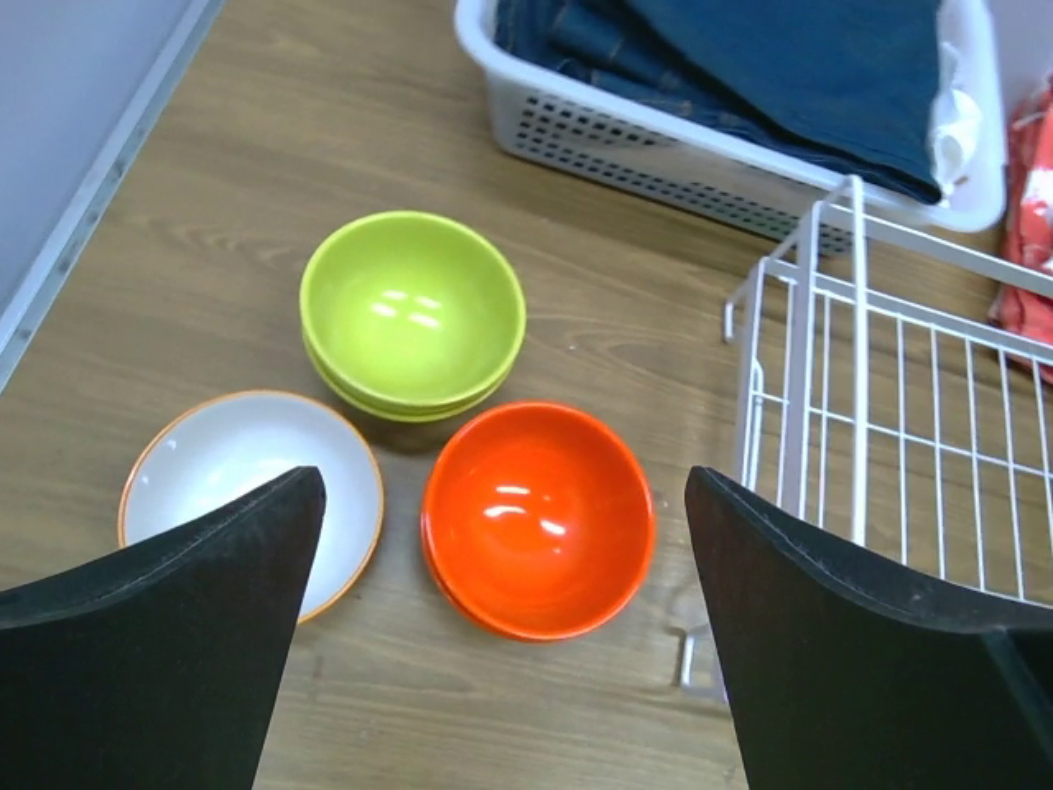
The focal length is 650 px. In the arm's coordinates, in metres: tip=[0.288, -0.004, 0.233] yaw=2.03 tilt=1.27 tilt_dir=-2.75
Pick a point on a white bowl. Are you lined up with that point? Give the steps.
White bowl: at (239, 440)
Spot straight below the gripper: (444, 568)
Gap right in the picture ~ -0.099 m
Gap up in the picture ~ 0.061 m
Picture right, in the arm's axes = (cos(yaw), sin(yaw)) = (cos(2.03), sin(2.03)) = (-0.443, 0.896)
Picture up, in the arm's axes = (-sin(yaw), cos(yaw)) = (-0.896, -0.443)
Move = gap right * picture right + gap up * picture up = -0.099 * (-0.443, 0.896) + 0.061 * (-0.896, -0.443) = (-0.011, -0.116) m
Goal = tip + move = (0.288, -0.004) + (-0.011, -0.116) = (0.277, -0.120) m
Distance to move = sqrt((-0.011)**2 + (-0.116)**2) = 0.117 m
Lined up (within 0.02 m)? 0.117 >= 0.02, so no
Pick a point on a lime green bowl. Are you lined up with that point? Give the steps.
Lime green bowl: at (412, 300)
Spot straight below the gripper: (444, 568)
Gap right in the picture ~ -0.022 m
Gap up in the picture ~ 0.147 m
Picture right, in the arm's axes = (cos(yaw), sin(yaw)) = (cos(2.03), sin(2.03)) = (-0.443, 0.896)
Picture up, in the arm's axes = (-sin(yaw), cos(yaw)) = (-0.896, -0.443)
Move = gap right * picture right + gap up * picture up = -0.022 * (-0.443, 0.896) + 0.147 * (-0.896, -0.443) = (-0.122, -0.085) m
Goal = tip + move = (0.288, -0.004) + (-0.122, -0.085) = (0.166, -0.089) m
Distance to move = sqrt((-0.122)**2 + (-0.085)**2) = 0.149 m
Lined up (within 0.02 m)? 0.149 >= 0.02, so no
